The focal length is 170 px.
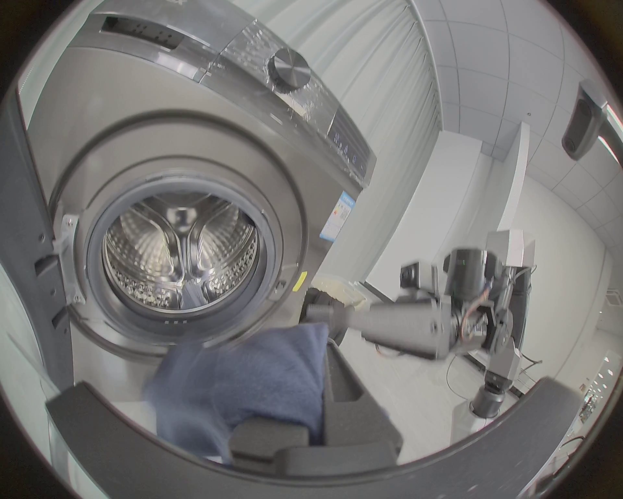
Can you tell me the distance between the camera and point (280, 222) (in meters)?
0.29

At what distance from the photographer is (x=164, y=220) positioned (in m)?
0.37

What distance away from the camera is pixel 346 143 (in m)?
0.28

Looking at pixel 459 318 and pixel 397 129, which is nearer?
pixel 459 318

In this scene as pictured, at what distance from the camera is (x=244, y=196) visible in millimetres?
223

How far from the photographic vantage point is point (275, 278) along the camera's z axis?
35.7cm

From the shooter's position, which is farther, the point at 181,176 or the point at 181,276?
the point at 181,276

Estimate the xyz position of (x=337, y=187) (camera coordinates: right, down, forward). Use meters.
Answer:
(0.051, -0.124, 0.326)

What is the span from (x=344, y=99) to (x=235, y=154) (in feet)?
3.36

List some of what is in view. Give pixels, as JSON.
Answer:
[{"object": "cloth", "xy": [259, 377]}]

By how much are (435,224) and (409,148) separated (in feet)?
3.57

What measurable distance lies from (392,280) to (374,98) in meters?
2.15

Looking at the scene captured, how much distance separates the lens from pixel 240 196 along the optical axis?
217mm

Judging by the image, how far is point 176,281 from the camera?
0.47 metres

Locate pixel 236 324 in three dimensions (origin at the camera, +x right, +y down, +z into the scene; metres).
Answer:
(-0.166, 0.164, 0.330)

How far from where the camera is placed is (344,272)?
1.94 metres

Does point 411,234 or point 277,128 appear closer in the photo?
point 277,128

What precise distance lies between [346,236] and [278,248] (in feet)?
4.14
